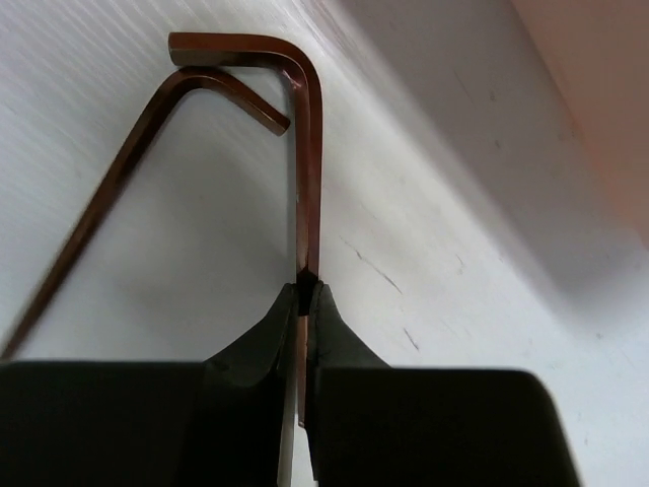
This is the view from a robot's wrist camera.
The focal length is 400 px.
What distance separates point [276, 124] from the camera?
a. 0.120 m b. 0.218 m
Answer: a. 0.120 m
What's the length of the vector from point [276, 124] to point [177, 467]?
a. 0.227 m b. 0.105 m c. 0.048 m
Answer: b. 0.105 m
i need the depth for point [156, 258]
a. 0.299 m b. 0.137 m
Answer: b. 0.137 m
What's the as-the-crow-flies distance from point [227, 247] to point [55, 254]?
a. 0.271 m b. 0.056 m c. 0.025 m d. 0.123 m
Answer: b. 0.056 m
